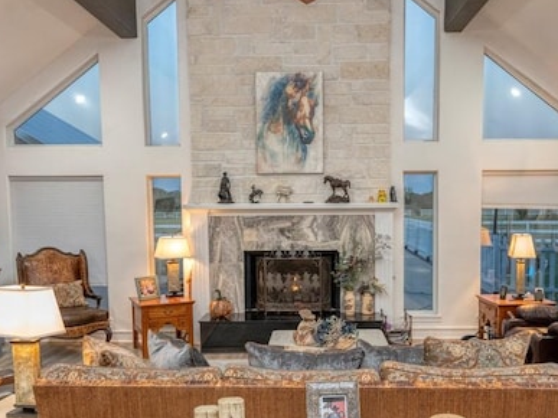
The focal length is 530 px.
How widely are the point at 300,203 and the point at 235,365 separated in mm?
3764

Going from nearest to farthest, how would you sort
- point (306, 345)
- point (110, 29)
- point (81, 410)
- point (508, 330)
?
1. point (81, 410)
2. point (306, 345)
3. point (508, 330)
4. point (110, 29)

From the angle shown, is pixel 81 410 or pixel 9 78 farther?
pixel 9 78

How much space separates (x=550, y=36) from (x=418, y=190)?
2.13m

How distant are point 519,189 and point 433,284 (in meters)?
1.55

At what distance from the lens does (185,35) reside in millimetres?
6397

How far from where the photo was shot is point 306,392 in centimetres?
223

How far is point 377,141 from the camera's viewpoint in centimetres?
626

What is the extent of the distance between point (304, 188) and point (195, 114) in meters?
1.55

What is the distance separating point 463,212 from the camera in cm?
629

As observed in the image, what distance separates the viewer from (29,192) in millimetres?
6686

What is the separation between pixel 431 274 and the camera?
6441mm

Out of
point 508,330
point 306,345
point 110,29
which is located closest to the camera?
point 306,345

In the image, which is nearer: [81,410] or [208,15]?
[81,410]

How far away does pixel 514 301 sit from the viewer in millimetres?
5510

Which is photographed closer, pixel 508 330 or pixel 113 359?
pixel 113 359

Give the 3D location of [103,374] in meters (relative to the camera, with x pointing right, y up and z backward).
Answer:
(-0.80, -0.76, -2.44)

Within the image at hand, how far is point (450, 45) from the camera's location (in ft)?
20.5

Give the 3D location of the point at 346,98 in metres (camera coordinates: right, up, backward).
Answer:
(0.80, 1.28, -6.29)

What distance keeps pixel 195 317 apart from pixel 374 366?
4091 millimetres

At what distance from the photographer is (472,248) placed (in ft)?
20.7

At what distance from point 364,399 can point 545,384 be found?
0.79 metres

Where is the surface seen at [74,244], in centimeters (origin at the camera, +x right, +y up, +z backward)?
(-252, -45, -671)
